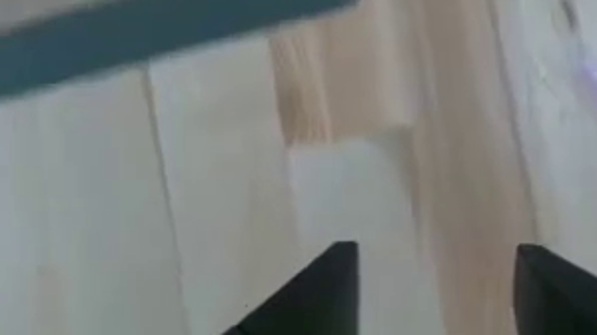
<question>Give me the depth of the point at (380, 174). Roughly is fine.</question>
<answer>21 centimeters</answer>
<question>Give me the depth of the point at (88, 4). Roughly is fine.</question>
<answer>23 centimeters</answer>
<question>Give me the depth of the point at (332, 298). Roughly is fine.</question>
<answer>8 centimeters</answer>
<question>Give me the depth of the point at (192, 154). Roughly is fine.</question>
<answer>22 centimeters</answer>
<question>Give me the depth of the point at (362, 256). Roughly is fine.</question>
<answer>21 centimeters</answer>
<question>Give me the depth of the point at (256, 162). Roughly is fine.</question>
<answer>22 centimeters</answer>
